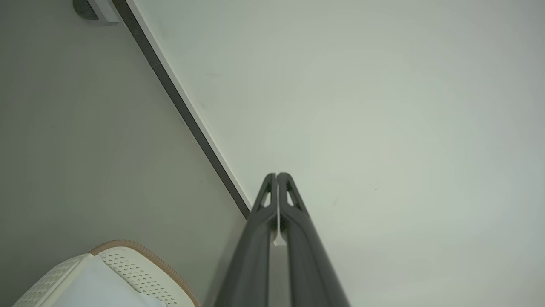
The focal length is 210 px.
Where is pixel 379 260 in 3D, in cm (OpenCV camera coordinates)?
(53.0, 48.7, 101.8)

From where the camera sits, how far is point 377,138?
0.713 metres

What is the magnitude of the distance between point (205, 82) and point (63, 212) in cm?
51.7

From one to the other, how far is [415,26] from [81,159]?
0.884 metres

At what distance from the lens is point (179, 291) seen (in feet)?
1.386

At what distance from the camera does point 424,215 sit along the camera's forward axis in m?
0.843

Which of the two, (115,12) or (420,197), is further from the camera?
(420,197)

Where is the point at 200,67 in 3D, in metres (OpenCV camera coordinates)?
(-0.240, -0.314, 0.674)

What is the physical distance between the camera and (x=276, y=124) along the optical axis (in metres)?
0.738

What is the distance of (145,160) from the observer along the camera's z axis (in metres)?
0.585

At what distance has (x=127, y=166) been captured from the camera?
530mm

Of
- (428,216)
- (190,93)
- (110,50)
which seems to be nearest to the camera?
(110,50)

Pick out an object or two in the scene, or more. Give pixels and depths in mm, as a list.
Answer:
- plain white cloth [98,285]: 355 mm

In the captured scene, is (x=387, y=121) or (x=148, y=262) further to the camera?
(x=387, y=121)

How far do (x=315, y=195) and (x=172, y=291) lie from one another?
608mm

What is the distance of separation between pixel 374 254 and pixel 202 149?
3.105 ft

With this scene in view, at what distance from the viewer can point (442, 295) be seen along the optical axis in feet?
3.598

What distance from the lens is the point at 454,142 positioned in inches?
26.74
